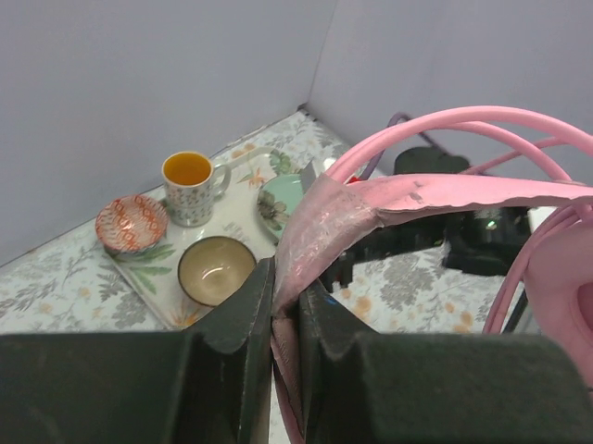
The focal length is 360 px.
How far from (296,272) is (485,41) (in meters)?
0.745

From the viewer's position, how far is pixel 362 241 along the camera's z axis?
1.261 ft

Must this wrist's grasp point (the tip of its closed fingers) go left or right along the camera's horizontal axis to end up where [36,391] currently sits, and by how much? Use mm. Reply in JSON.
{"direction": "left", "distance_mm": 20}

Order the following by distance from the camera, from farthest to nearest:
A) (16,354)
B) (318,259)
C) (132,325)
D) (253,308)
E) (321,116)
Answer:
(321,116) > (132,325) > (318,259) > (253,308) > (16,354)

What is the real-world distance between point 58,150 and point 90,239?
0.175 meters

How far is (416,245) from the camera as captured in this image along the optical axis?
39.0 cm

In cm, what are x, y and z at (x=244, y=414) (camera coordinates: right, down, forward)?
(-0.8, 3.4, 6.4)

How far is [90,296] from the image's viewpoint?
23.62 inches

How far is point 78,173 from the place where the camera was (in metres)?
0.613

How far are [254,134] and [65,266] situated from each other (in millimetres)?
514

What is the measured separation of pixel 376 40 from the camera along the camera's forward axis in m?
0.801

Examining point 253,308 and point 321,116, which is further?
point 321,116

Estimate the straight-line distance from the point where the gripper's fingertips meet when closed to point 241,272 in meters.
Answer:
0.508

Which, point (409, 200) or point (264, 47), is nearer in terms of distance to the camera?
point (409, 200)

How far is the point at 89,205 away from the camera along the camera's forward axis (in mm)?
679

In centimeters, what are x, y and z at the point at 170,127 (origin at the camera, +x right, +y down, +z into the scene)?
(-23.1, -19.0, 70.0)

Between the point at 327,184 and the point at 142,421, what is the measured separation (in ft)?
0.354

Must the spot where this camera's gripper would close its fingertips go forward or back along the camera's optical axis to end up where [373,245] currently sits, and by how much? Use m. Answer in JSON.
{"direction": "forward", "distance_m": 0.236}

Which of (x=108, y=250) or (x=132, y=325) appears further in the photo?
(x=108, y=250)

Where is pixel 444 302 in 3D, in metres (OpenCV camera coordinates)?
(0.318, 0.157, 0.742)

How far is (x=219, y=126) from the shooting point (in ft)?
2.663

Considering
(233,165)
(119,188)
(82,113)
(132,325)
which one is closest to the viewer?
(82,113)

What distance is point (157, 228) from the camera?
0.666 m

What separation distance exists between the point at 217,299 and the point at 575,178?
69.8 cm

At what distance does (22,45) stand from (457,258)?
0.556m

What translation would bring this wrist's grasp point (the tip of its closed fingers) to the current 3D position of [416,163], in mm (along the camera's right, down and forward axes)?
(121, -76, 191)

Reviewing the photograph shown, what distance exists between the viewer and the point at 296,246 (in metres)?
0.118
